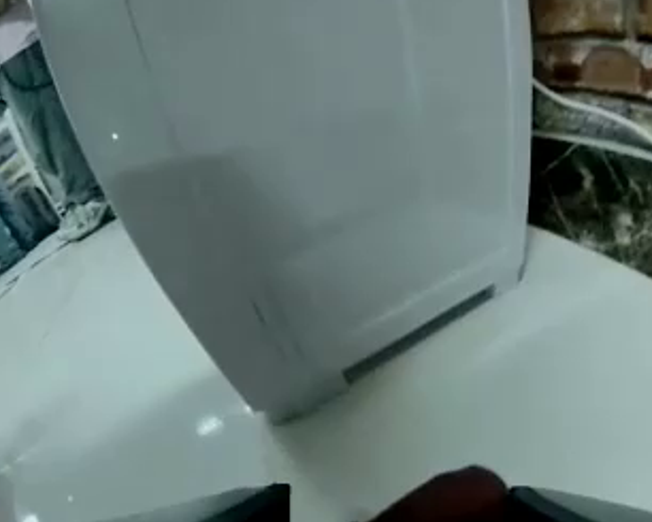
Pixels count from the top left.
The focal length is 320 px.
Q1. i need the depth for pixel [169, 171]
A1. 14.7 cm, roughly.

Q2. If you stretched a string from pixel [427, 401] straight to pixel [243, 373], how long would it be?
A2. approx 12.8 cm

Q3. I want to know how far pixel [243, 373] is from the camera.
A3. Somewhere near 19.7 cm.

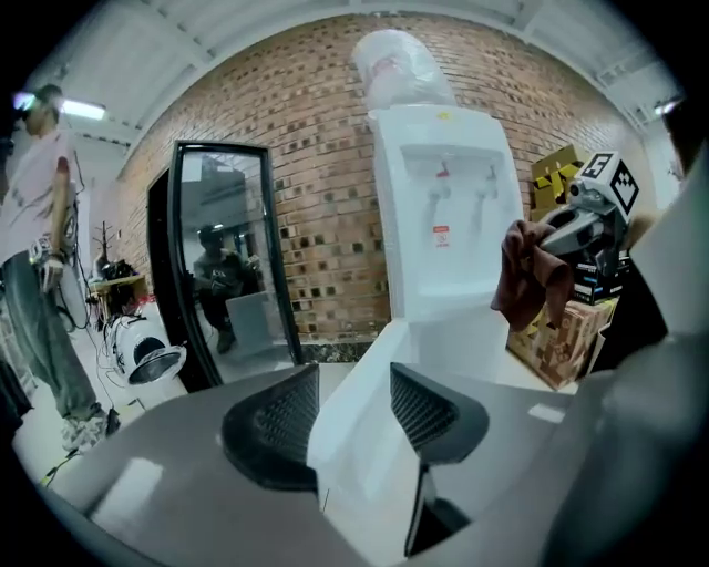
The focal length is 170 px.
Q4. i need the depth for pixel [469, 249]
A4. 30.9 cm, roughly.

Q5. If you stretched a string from pixel [307, 280] straight to pixel [386, 356], how long would it be?
A5. approx 61.6 cm

Q6. I want to know how far pixel [307, 280] is from the camera.
A6. Somewhere near 77.5 cm.

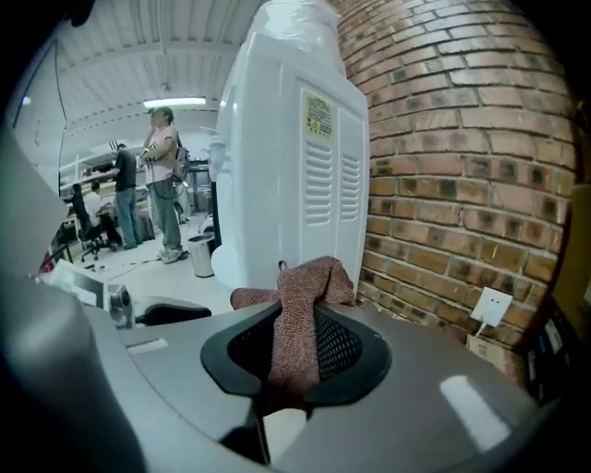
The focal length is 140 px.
Q7. i need the depth for pixel [406, 316]
A7. 33.2 cm, roughly.

Q8. If you stretched a string from pixel [313, 174] straight to pixel [279, 181], how long would it be?
A8. approx 5.7 cm

Q9. I want to know how far pixel [313, 174] is from the camera.
A9. Somewhere near 18.8 cm.

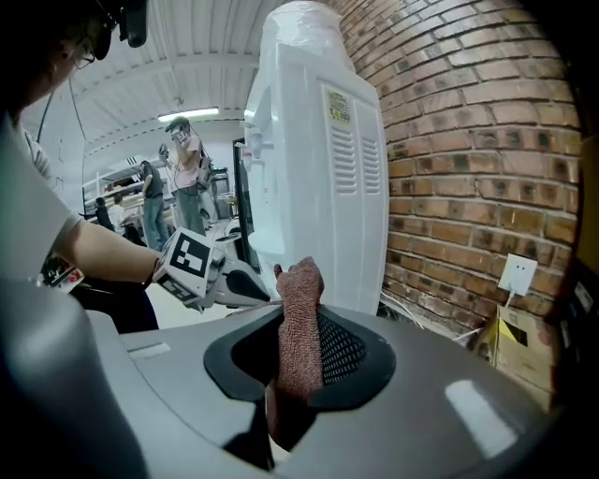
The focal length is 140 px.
Q10. i need the depth for pixel [358, 163]
A10. 24.3 cm, roughly.

Q11. If you stretched a string from pixel [351, 265] straight to pixel [299, 230], how long would it be?
A11. approx 14.6 cm

Q12. I want to know how far pixel [351, 265] is from the camera.
A12. Somewhere near 27.8 cm.

